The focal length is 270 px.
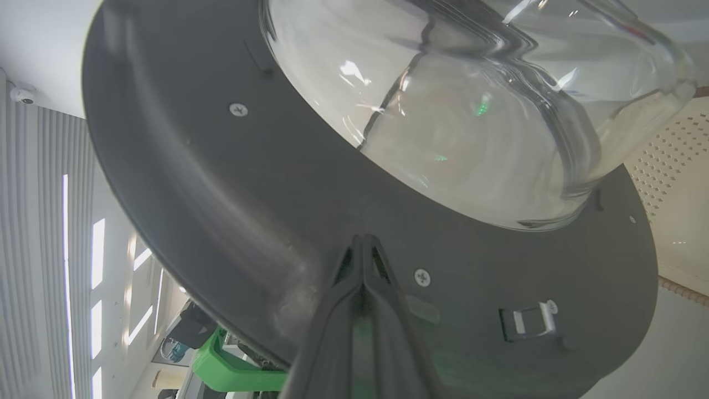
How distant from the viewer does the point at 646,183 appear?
471 mm

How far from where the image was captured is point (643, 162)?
19.17 inches

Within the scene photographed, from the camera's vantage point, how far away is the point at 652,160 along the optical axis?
47.3 centimetres
